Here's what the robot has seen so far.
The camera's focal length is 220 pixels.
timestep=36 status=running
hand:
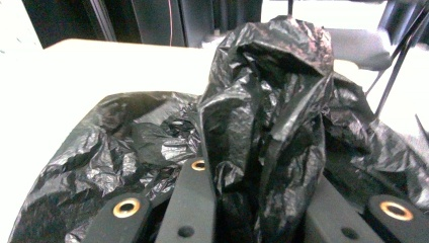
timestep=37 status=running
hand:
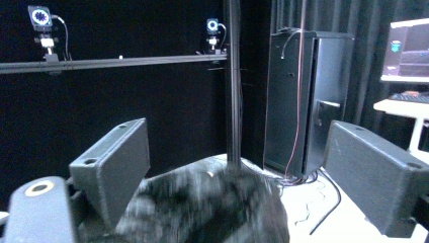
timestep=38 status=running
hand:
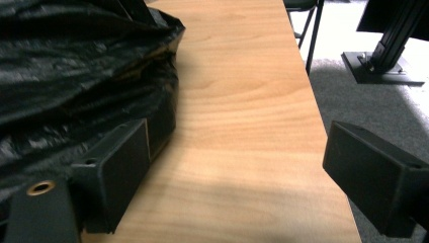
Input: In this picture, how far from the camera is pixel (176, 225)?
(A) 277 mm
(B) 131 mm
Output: (B)
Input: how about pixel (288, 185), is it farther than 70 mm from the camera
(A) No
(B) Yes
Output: (B)
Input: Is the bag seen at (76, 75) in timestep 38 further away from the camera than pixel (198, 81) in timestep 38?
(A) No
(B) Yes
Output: (A)
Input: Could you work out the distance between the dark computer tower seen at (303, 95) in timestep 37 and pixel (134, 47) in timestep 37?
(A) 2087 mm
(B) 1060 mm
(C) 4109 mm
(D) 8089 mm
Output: (B)
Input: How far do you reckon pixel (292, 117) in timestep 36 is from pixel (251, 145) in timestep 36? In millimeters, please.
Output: 14 mm
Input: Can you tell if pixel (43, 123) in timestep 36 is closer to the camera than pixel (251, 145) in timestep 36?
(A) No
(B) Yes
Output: (A)
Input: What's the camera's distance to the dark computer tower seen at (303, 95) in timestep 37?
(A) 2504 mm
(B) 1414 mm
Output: (B)
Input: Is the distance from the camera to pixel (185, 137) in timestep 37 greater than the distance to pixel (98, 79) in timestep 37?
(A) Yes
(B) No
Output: (A)
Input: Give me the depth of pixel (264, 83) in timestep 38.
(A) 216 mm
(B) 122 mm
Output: (A)
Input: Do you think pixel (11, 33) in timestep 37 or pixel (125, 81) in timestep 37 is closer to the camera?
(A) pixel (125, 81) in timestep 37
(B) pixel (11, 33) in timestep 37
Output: (B)
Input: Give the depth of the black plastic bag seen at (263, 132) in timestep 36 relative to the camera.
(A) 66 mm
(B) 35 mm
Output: (A)
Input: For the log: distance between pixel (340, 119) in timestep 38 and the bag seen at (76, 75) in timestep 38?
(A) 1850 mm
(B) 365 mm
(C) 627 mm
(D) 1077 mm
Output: (D)
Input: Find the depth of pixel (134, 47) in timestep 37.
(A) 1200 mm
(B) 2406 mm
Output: (A)
